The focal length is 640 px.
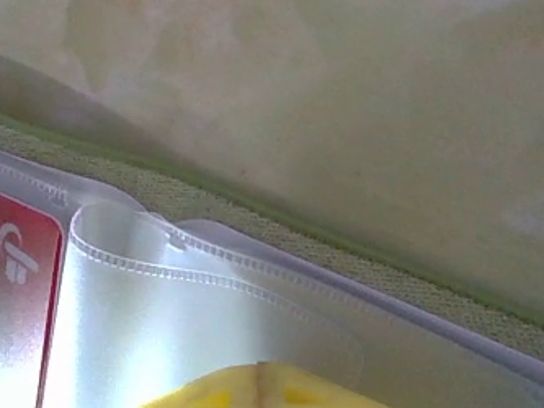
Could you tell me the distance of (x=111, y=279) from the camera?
0.343 feet

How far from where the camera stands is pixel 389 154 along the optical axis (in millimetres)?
89

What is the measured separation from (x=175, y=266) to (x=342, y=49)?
0.139ft

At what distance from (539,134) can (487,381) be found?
0.109 feet

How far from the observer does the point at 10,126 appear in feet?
0.365

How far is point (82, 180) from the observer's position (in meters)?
0.103

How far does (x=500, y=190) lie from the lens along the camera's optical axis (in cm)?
8.3

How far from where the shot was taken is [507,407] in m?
0.087

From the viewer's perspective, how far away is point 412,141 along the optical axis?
87mm

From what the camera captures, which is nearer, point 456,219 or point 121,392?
point 456,219

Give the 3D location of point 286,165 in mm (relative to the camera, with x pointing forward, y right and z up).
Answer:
(97, 2, 6)

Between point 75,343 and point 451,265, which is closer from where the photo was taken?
point 451,265

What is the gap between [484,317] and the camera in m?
0.087

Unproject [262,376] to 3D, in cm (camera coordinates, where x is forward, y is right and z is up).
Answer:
(8.7, -0.1, -2.3)

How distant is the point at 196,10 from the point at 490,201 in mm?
52

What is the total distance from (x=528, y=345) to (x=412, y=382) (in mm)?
17

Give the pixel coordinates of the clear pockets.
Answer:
(209,327)
